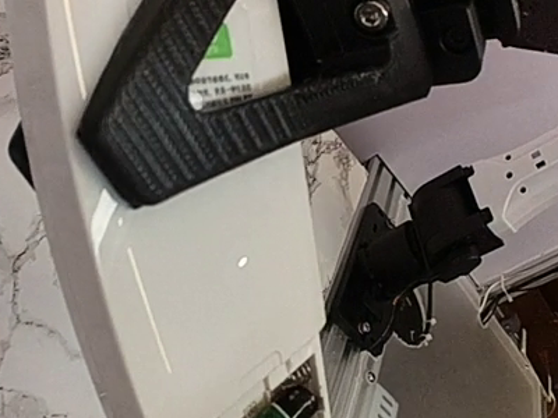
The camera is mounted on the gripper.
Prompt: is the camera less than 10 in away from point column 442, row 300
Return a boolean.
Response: False

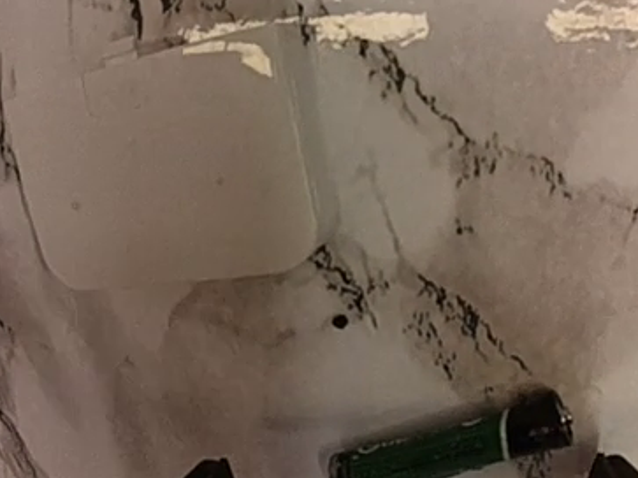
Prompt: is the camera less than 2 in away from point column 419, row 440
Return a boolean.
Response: False

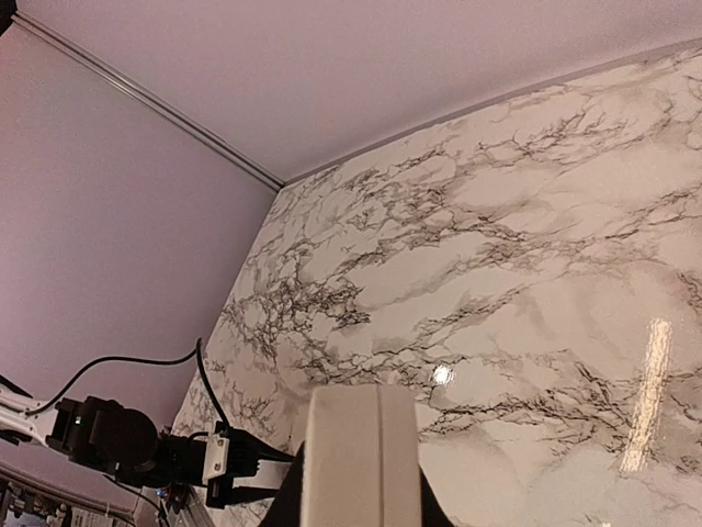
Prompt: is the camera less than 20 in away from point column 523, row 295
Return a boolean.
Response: True

